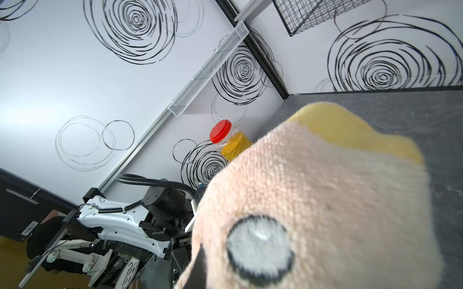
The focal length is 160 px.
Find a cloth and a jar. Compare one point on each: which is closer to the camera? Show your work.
Cloth: at (322, 195), depth ~ 5.8 cm
Jar: at (230, 141), depth ~ 66.6 cm
Comparison: 5.8 < 66.6
Closer: cloth
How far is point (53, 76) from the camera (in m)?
0.566
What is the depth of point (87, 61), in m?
0.588
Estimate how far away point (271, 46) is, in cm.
74.6
